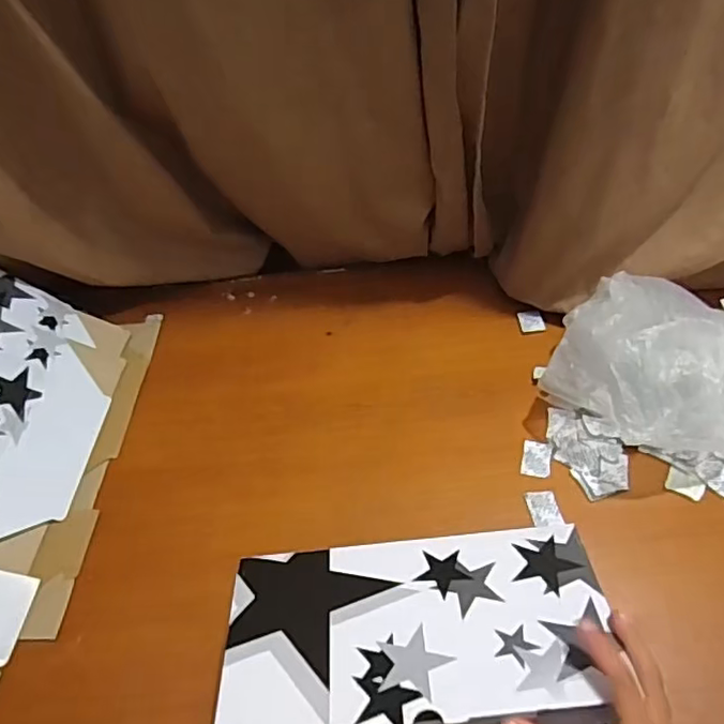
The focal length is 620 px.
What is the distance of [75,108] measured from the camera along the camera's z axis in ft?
2.133

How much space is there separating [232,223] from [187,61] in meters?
0.262

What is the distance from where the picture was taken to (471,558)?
19.54 inches

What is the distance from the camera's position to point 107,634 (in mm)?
583

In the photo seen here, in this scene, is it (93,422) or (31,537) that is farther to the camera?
(93,422)

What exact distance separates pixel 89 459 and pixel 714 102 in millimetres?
744

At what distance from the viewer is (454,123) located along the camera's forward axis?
63.7 cm

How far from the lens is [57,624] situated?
23.43 inches

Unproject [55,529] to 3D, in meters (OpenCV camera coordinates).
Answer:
(-0.323, 0.177, 0.657)

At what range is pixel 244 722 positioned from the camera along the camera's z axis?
40.5 cm

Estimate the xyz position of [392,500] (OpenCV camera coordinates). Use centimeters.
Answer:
(3.2, 14.5, 65.2)

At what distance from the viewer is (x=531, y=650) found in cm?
43.0

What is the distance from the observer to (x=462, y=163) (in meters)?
0.674

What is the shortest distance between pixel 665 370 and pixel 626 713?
1.044 feet

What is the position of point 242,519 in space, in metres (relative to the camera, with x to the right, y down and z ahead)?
(-0.123, 0.163, 0.642)

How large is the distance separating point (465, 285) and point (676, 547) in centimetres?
39.3

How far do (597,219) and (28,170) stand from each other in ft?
2.018

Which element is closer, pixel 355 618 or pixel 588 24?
pixel 355 618

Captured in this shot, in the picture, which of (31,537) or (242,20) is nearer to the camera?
(242,20)

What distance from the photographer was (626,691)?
389 millimetres

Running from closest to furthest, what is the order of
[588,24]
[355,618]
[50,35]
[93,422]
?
[355,618]
[588,24]
[50,35]
[93,422]

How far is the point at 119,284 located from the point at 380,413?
1.287 ft

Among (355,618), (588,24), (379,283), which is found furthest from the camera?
(379,283)
